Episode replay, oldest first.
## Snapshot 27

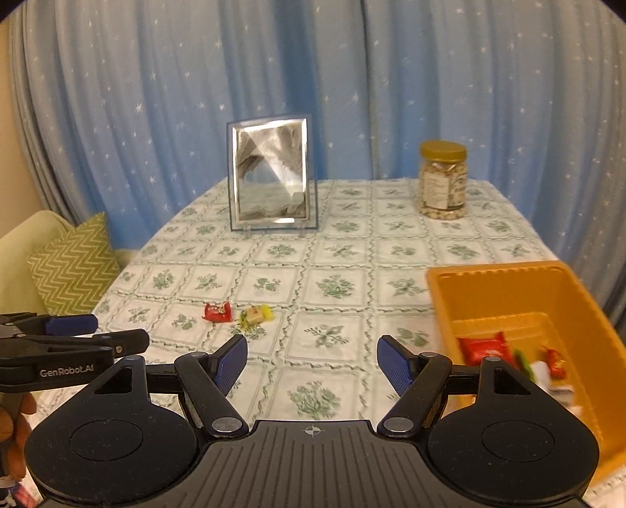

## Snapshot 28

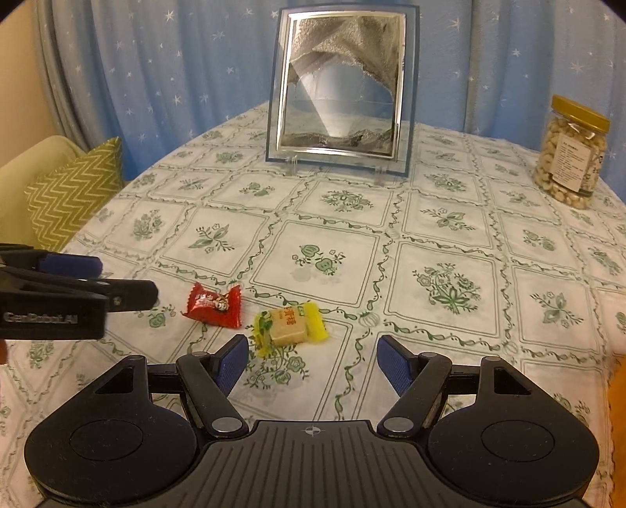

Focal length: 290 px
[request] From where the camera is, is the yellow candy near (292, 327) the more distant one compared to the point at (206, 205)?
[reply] No
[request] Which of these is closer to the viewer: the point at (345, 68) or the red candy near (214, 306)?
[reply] The red candy near (214, 306)
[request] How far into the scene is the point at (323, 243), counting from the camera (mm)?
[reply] 239 mm
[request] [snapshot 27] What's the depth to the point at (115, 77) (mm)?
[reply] 655 mm
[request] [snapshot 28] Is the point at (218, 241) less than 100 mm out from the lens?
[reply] No
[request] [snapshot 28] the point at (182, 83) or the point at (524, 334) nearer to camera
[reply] The point at (524, 334)
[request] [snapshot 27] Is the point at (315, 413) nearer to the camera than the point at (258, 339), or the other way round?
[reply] The point at (315, 413)
